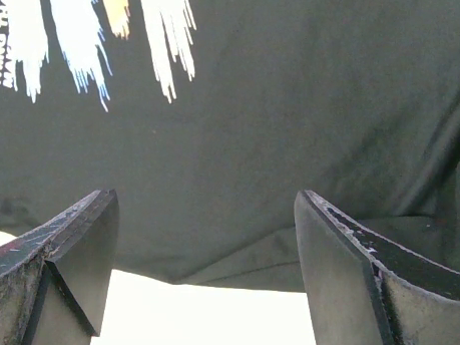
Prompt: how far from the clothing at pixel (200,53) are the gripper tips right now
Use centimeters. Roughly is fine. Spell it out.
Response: Eighteen centimetres.

